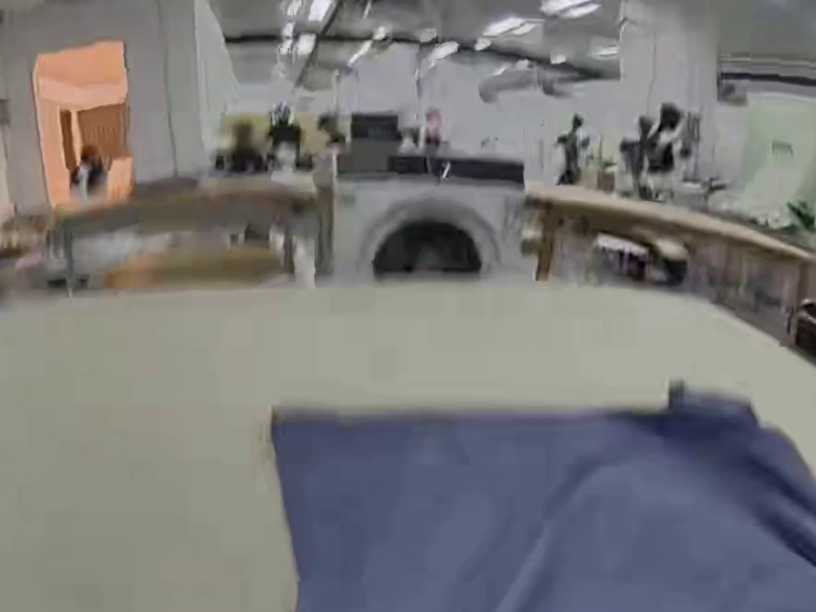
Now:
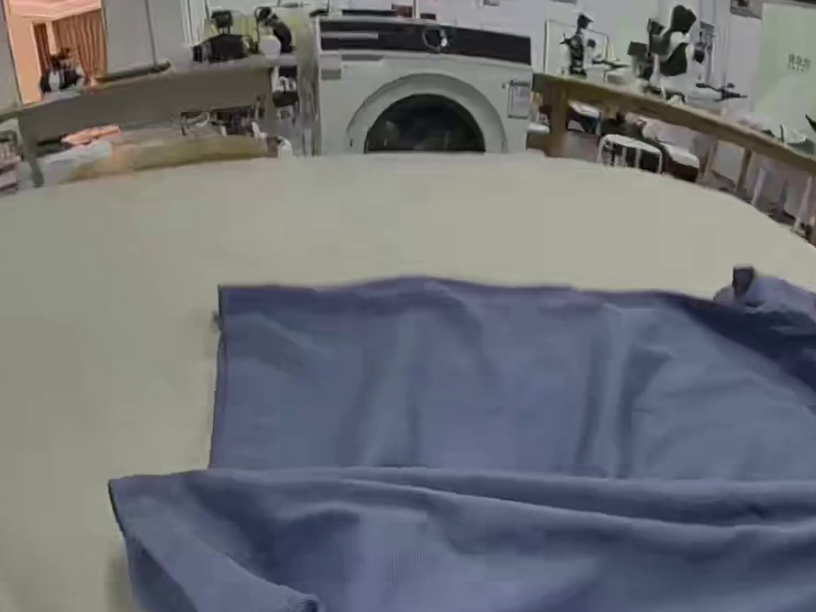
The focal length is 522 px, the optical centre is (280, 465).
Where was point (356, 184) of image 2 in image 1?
[373, 313]
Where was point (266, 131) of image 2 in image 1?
[282, 236]
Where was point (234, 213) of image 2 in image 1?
[272, 340]
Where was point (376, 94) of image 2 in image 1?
[386, 218]
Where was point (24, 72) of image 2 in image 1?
[49, 157]
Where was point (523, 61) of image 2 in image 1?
[517, 182]
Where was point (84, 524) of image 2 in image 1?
[196, 587]
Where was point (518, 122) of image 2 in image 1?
[512, 239]
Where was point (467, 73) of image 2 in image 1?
[467, 197]
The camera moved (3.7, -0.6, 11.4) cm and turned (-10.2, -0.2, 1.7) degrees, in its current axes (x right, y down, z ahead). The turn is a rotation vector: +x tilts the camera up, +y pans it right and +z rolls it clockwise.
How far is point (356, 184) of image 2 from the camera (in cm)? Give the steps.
Same point in image 1: (373, 313)
Lens distortion: too large to triangulate
Estimated depth ≈ 64.8 cm
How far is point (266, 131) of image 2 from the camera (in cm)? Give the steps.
Same point in image 1: (282, 236)
Lens distortion: too large to triangulate
Estimated depth ≈ 140.3 cm
